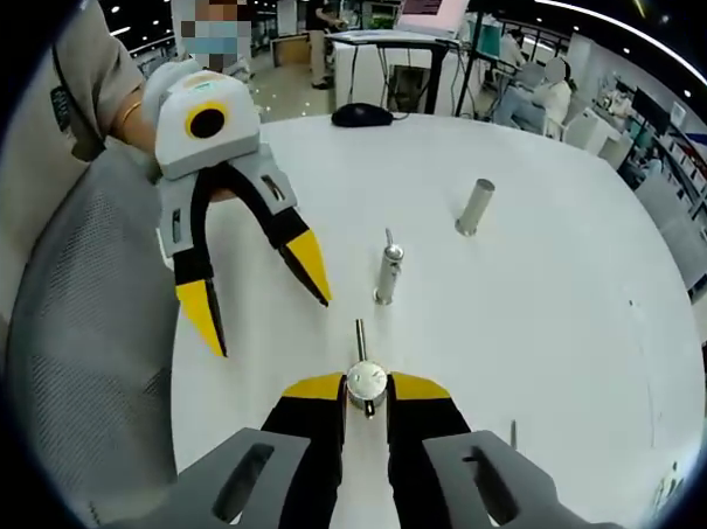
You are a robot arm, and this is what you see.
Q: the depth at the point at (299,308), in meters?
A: 0.204 meters
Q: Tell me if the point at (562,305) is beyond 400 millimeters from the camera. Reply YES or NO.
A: NO
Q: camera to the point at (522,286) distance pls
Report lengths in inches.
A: 8.4 inches
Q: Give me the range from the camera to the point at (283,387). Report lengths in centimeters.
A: 16.6 centimeters
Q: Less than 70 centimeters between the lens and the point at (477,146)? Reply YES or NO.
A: YES
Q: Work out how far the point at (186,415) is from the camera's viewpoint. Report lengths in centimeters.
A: 14.4 centimeters
